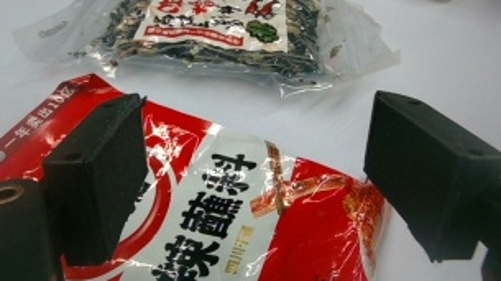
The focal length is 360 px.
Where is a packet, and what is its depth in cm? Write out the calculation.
Position in the image: (281, 36)
Edge pixels: (63, 10), (397, 56)
Apparent size = √((397 - 63)² + (56 - 10)²) = 337 px
Physical size ≈ 27.4 cm
Distance = focal length · physical size / apparent size = 360 · 27.4 / 337 = 29.3 cm
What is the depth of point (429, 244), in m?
0.08
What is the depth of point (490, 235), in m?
0.07
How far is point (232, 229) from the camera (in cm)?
17.3
